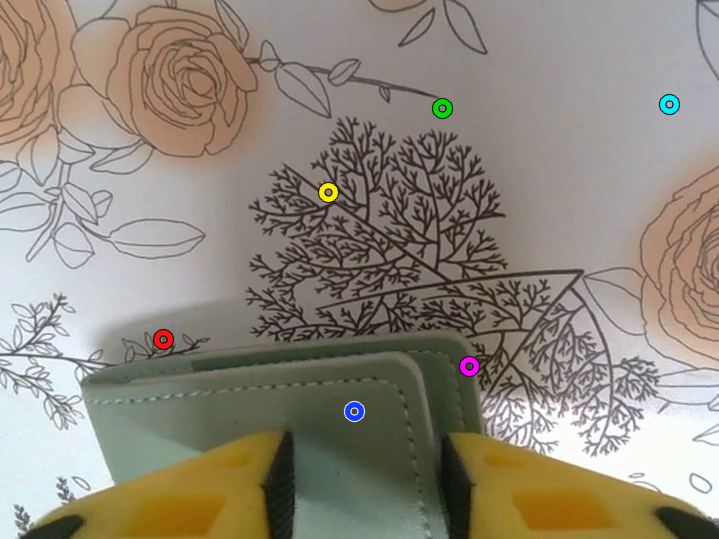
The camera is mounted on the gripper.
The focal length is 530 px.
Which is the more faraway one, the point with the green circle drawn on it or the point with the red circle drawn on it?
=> The point with the red circle drawn on it
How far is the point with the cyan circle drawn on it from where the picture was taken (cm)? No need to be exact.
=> 8 centimeters
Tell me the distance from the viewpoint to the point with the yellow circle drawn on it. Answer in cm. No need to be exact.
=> 10 centimeters
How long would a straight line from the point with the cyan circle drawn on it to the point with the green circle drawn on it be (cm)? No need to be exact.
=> 4 centimeters
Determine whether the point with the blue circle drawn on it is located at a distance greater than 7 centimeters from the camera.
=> Yes
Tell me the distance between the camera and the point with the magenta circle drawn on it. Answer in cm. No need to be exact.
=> 10 centimeters
